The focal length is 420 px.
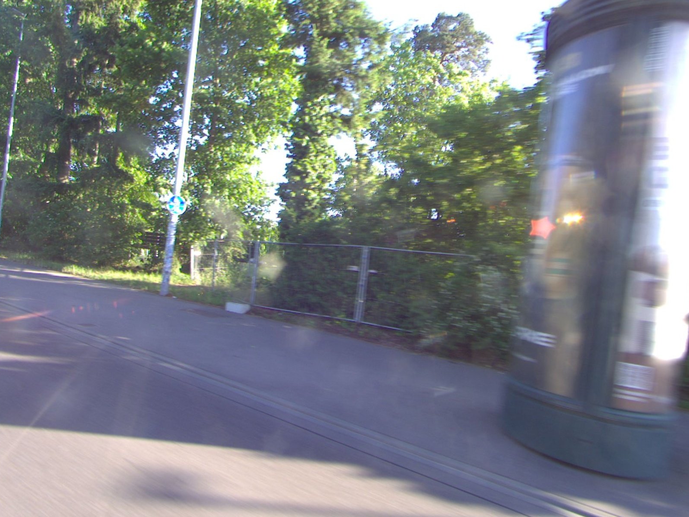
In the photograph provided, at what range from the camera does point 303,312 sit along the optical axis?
11212mm

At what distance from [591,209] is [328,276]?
724cm

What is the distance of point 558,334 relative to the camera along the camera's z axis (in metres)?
4.23

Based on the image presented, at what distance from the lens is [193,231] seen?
16.9 metres

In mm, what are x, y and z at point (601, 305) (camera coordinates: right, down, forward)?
(2325, 414, 3989)

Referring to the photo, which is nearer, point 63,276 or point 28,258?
point 63,276

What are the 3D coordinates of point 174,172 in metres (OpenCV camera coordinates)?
(-7.08, -3.45, 17.40)

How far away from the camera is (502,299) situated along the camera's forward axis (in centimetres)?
831

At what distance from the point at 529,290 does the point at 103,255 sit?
18.9m

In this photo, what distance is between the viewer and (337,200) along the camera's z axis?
12.8 meters

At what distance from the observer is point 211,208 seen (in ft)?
59.8

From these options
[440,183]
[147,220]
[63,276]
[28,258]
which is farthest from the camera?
[28,258]

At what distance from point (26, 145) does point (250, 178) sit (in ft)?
48.9

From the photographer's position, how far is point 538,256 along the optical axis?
15.0 feet

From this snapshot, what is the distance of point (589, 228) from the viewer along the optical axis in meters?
4.16

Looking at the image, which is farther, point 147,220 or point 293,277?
point 147,220

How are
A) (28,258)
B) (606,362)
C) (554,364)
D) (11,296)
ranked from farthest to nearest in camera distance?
(28,258) > (11,296) > (554,364) > (606,362)

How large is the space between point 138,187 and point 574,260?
2416 cm

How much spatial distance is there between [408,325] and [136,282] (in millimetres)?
11007

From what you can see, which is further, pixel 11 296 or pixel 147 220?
pixel 147 220

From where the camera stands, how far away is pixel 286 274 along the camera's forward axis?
11654mm

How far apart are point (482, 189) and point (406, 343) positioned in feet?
11.7

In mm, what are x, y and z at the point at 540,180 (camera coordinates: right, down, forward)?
(2090, -796, 4706)
